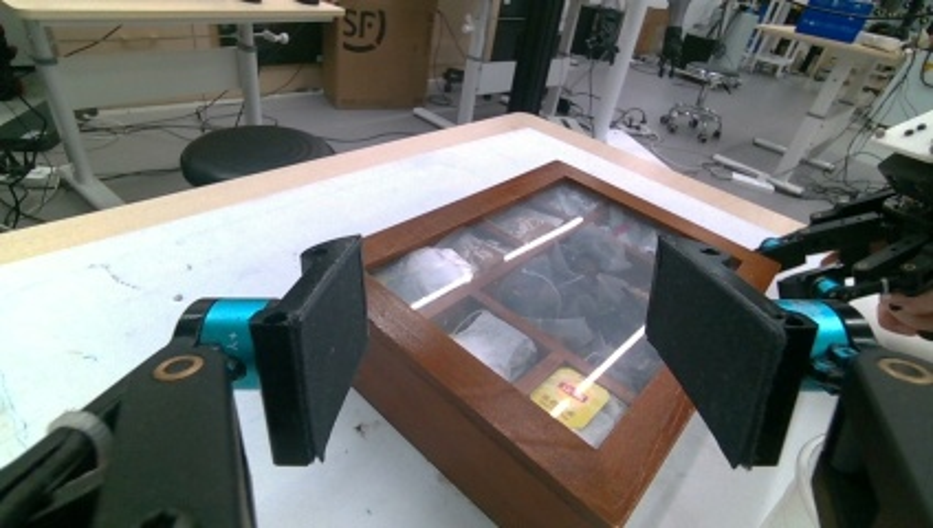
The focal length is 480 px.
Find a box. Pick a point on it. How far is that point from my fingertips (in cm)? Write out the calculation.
Where the fingertips would meet: at (507, 295), depth ≈ 11.4 cm
Box: at (509, 276), depth ≈ 29.3 cm
Forward = object depth - fingertip depth = 29.3 - 11.4 = 17.9 cm
Right of the fingertips ≈ 1.6 cm
Down from the fingertips ≈ 0.0 cm
Straight-line distance = √(forward² + right² + down²) = √(17.9² + 1.6² + 0.0²) = 18.0 cm
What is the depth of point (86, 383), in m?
0.25
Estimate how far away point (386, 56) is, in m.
2.59
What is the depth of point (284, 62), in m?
2.56
